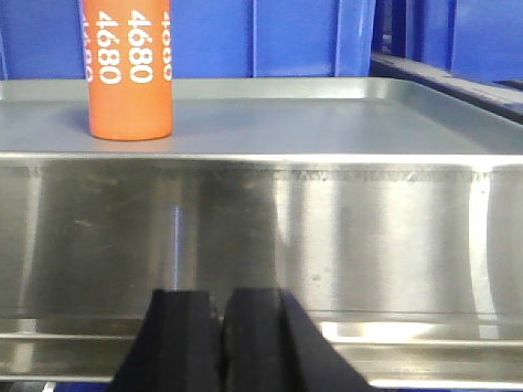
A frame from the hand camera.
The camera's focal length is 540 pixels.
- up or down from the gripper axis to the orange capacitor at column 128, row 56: up
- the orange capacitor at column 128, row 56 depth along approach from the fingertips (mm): 179
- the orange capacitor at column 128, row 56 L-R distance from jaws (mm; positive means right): -42
